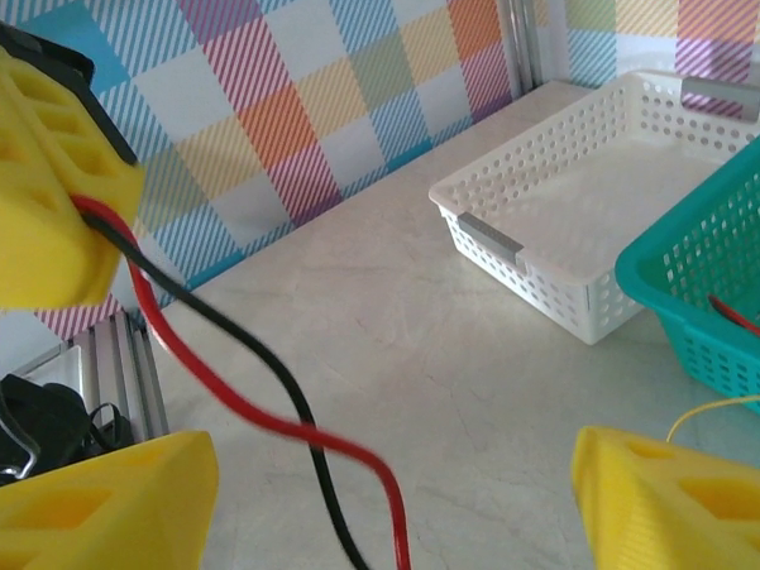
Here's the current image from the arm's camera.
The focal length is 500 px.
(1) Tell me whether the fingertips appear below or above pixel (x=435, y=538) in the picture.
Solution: above
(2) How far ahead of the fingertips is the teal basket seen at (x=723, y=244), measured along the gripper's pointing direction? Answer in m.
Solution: 0.260
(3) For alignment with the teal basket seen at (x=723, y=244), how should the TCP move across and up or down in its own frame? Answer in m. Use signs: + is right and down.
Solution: [+0.242, +0.069]
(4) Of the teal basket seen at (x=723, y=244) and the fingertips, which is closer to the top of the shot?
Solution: the teal basket seen at (x=723, y=244)
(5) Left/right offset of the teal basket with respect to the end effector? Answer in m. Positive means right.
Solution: +0.242
